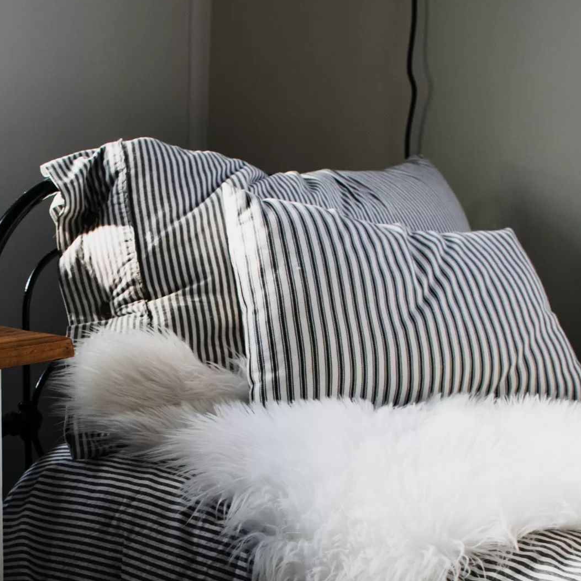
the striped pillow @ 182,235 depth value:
2.07 m
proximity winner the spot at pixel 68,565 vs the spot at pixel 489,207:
the spot at pixel 68,565
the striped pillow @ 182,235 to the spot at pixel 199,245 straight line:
0.03 m
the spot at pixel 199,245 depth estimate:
2.06 m
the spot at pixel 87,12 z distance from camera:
2.71 m
